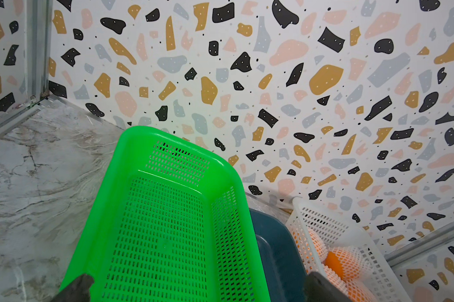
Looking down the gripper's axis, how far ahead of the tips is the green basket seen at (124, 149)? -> 11.1 in
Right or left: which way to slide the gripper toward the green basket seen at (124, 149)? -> left
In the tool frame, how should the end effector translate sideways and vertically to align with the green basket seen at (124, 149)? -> left by 4.9 in, down by 2.5 in
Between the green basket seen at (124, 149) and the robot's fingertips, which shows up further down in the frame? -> the robot's fingertips
